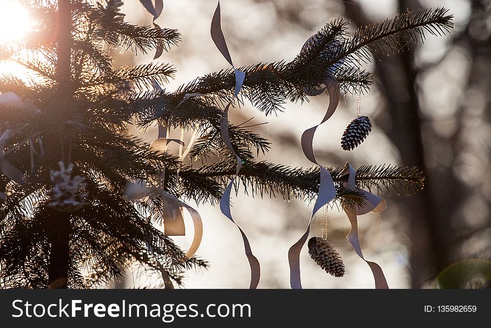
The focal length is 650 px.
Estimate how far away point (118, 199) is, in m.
1.066
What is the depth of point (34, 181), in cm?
96.7
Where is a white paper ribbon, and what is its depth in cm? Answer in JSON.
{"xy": [323, 185], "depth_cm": 100.8}
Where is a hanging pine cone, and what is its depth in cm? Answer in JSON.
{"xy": [66, 189], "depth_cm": 91.2}
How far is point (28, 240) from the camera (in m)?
1.034
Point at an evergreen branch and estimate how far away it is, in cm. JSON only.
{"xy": [395, 33], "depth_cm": 101.5}
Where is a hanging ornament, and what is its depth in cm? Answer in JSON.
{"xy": [356, 123], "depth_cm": 109.7}
